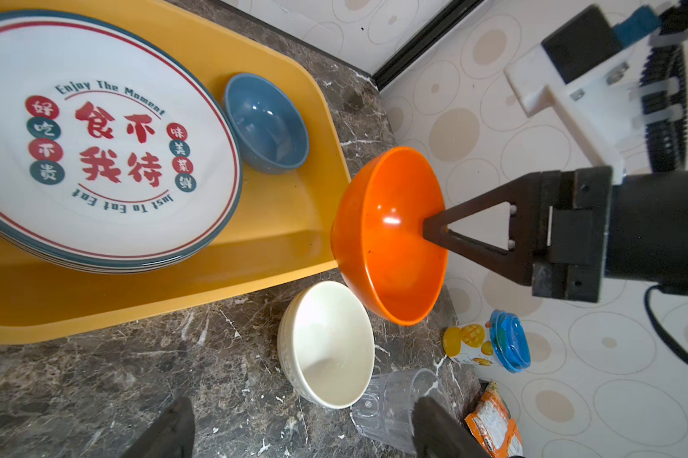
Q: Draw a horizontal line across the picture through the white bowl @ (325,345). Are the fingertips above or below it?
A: Below
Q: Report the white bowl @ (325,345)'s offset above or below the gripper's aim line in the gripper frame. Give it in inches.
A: 6.1 in down
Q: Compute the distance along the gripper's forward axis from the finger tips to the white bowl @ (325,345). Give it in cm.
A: Approx. 19.2 cm
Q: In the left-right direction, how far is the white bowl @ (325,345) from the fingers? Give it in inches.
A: 1.1 in to the right
